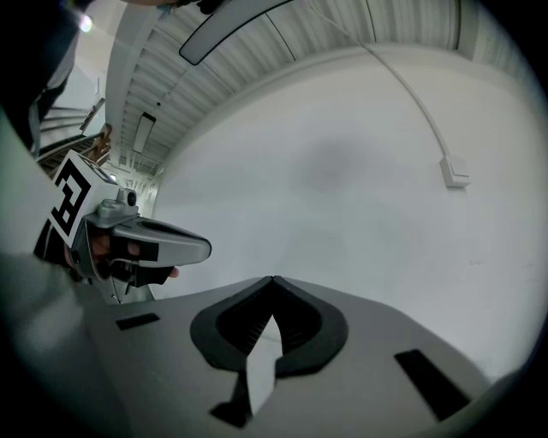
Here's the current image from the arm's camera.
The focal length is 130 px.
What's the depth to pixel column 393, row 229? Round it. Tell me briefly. The camera is 0.27 m from pixel column 393, row 229.
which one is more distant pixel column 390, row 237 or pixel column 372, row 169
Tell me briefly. Pixel column 372, row 169, I'd say.
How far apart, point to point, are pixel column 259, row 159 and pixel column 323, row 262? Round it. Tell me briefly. Approximately 0.50 m.
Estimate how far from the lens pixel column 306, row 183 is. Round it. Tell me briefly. Maybe 0.43 m.
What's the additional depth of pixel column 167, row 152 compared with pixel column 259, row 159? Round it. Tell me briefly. About 1.66 m.
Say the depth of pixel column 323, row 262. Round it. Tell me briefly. 0.35 m, roughly.
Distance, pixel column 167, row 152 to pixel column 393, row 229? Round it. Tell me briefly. The distance is about 3.65 m.
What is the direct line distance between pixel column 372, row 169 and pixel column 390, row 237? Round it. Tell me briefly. Estimated: 0.20 m.
